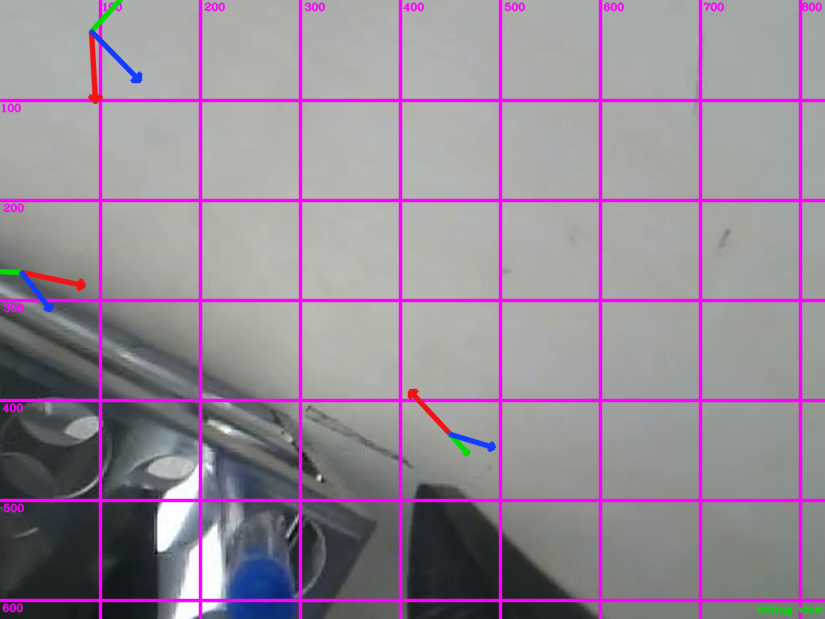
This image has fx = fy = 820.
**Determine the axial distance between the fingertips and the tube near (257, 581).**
2.0 cm.

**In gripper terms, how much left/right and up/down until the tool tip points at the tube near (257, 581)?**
Left 0.6 cm; down 2.2 cm.

